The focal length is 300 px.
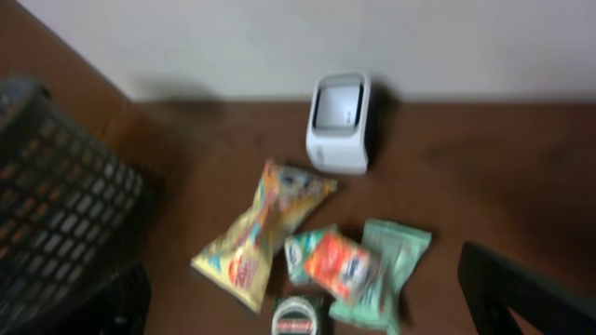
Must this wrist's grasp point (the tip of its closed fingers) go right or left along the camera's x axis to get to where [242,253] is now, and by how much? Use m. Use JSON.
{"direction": "left", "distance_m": 0.064}

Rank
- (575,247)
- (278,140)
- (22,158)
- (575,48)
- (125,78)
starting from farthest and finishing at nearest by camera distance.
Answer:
(125,78) → (278,140) → (22,158) → (575,48) → (575,247)

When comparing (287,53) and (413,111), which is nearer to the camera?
(413,111)

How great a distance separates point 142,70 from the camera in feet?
2.460

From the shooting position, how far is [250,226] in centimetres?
39.0

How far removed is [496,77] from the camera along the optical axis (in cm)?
38.9

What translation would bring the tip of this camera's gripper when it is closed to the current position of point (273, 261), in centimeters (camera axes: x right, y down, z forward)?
(-3.0, 10.0, 33.0)

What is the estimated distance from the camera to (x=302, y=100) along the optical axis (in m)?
0.588

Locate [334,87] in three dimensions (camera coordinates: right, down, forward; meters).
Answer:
(0.057, -0.113, 0.434)

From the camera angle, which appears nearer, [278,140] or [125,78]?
[278,140]

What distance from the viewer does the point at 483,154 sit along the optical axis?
1.242 feet

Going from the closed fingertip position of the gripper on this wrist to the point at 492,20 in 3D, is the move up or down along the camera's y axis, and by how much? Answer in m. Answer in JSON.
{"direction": "up", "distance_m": 0.195}

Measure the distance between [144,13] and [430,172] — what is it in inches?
22.25

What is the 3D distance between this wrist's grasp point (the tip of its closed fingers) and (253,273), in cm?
29.4

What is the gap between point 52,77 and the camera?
0.782 m

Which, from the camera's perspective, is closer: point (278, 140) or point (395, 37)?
point (395, 37)

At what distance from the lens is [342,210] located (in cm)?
42.2

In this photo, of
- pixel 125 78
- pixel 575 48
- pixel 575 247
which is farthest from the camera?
pixel 125 78

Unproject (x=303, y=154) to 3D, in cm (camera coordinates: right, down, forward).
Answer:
(1.3, -2.1, 51.1)

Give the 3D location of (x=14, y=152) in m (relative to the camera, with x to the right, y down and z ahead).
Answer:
(-0.373, -0.019, 0.398)

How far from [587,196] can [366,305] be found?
25.4 cm

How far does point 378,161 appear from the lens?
1.441ft

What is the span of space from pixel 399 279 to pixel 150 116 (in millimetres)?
756

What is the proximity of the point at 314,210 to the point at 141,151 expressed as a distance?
1.703 ft

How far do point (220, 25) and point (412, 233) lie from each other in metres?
0.438

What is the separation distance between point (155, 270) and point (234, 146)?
0.857 ft

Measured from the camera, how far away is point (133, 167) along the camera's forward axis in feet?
2.363
